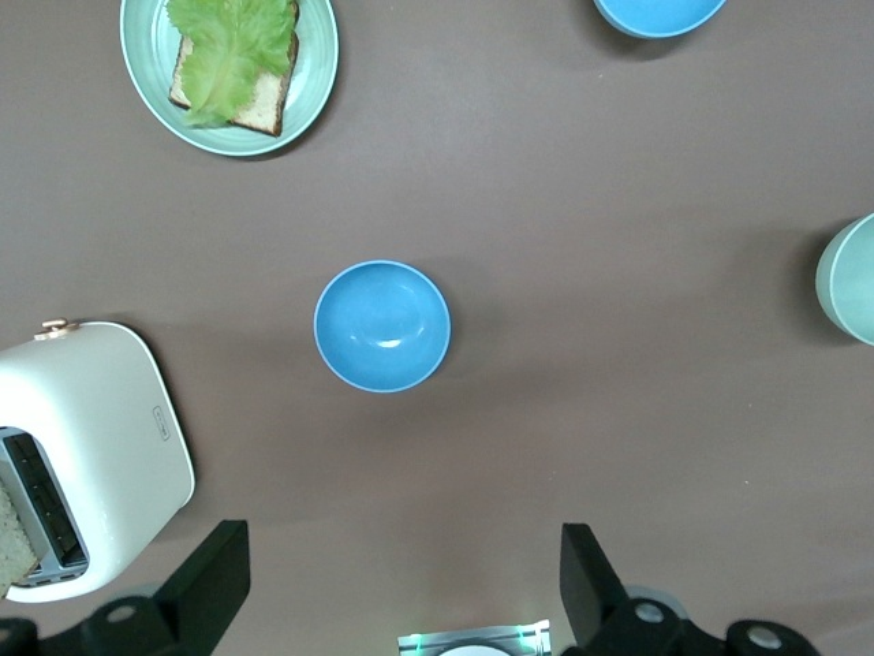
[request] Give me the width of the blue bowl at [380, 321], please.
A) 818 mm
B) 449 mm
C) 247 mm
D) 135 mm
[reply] D
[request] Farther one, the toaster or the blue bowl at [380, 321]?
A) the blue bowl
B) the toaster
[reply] A
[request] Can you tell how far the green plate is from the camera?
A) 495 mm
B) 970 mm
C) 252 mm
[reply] A
